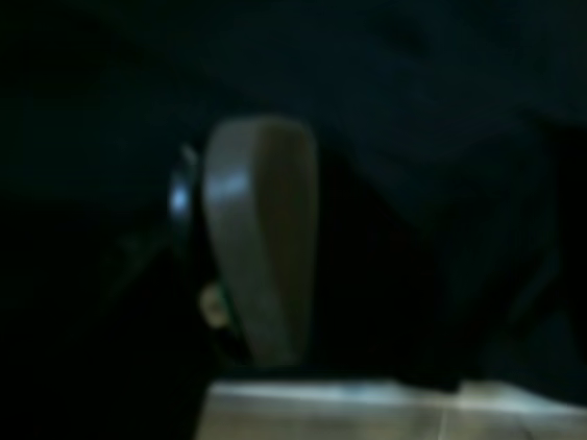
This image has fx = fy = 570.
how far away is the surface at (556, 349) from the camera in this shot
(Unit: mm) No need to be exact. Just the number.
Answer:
126
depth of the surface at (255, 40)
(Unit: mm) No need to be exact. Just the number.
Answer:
123
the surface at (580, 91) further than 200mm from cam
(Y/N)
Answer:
N
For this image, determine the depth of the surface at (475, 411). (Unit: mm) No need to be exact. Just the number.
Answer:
140
